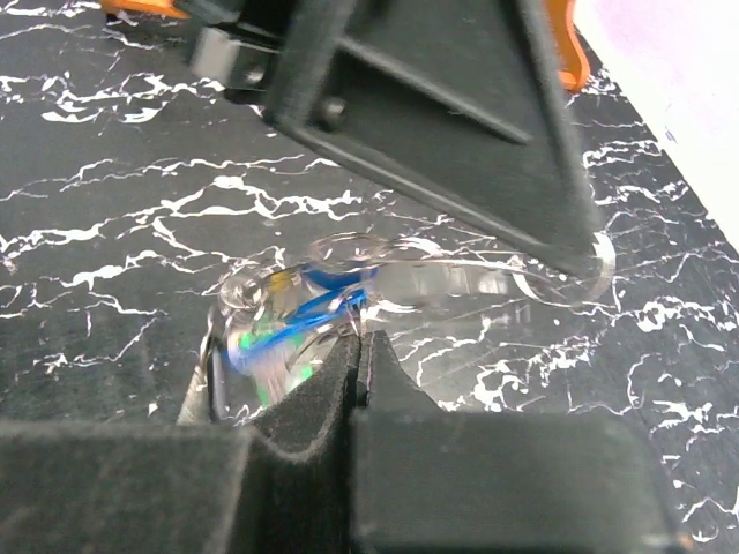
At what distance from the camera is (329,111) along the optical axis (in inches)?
4.58

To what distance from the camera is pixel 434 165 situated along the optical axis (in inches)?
4.80

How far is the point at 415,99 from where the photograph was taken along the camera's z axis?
11.7cm

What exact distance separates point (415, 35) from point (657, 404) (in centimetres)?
41.1

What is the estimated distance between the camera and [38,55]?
40.0 cm

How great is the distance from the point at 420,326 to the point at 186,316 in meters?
0.17

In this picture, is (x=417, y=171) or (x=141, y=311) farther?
(x=141, y=311)

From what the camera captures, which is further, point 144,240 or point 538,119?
point 144,240

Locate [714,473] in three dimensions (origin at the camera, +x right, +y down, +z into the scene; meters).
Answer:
(0.282, 0.161, 0.393)

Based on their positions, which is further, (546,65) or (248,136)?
(248,136)

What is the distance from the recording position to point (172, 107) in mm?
412

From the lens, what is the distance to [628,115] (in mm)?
602

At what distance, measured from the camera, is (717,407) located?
0.43 m

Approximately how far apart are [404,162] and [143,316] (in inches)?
10.31

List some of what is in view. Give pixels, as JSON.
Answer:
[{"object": "thin keyring", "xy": [453, 277]}, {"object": "keys", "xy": [298, 322]}]

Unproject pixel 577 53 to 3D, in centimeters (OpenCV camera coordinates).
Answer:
(23.7, -25.4, 55.9)

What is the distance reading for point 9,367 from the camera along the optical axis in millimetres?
293

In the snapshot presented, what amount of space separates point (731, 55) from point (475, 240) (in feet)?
1.26
